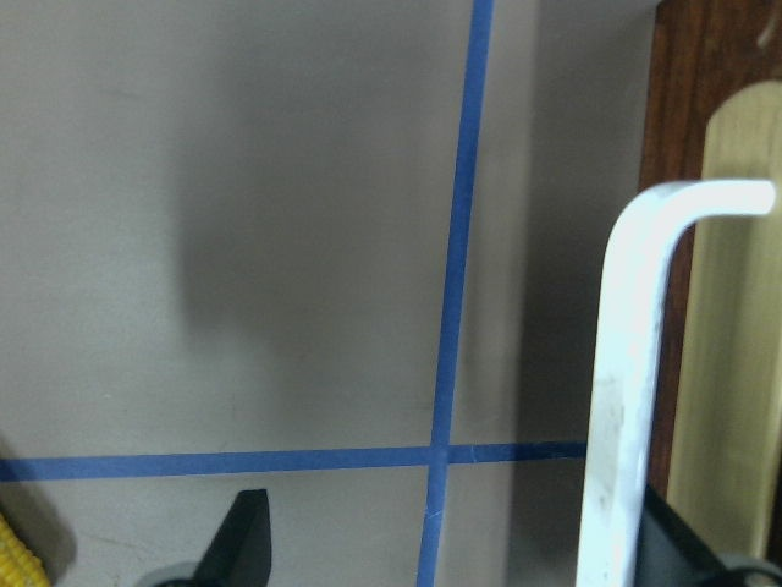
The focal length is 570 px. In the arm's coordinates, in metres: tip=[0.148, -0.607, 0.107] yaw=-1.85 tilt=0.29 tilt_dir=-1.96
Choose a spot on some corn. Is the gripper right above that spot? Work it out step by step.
Corn: at (20, 568)
Where the gripper would land: (353, 385)
Gap right in the image ≈ -0.138 m
Gap up in the image ≈ -0.052 m
Image right, in the arm's axes = (cos(yaw), sin(yaw)) = (cos(-1.85), sin(-1.85)) = (-0.276, -0.961)
Image up, in the arm's axes = (-sin(yaw), cos(yaw)) = (0.961, -0.276)
Move = gap right * image right + gap up * image up = -0.138 * (-0.276, -0.961) + (-0.052) * (0.961, -0.276) = (-0.012, 0.147) m
New position = tip + move = (0.148, -0.607) + (-0.012, 0.147) = (0.136, -0.460) m
Distance to move = sqrt((-0.012)^2 + 0.147^2) = 0.147 m
Lined up (within 0.02 m)? 0.147 >= 0.02, so no
